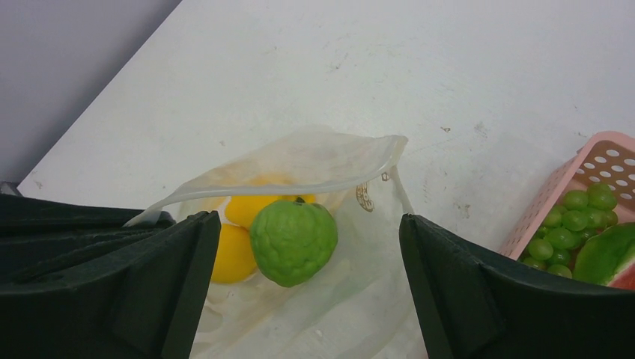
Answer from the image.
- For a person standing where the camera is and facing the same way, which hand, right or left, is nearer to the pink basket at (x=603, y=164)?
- Right
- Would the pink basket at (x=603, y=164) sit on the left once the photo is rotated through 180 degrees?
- Yes
